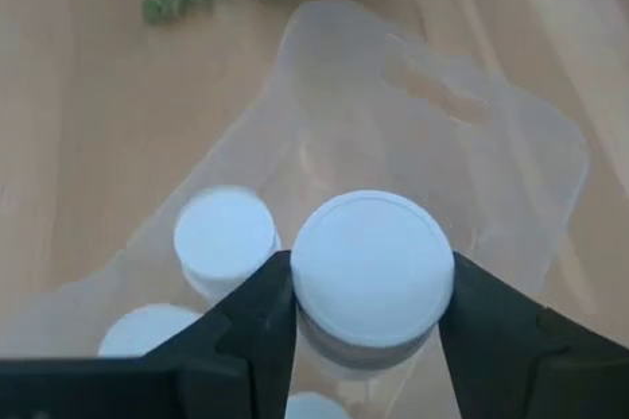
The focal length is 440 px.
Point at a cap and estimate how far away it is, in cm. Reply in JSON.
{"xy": [372, 264], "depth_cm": 9.8}
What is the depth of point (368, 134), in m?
0.267
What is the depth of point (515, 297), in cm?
8.3
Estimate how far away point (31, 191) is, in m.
0.233
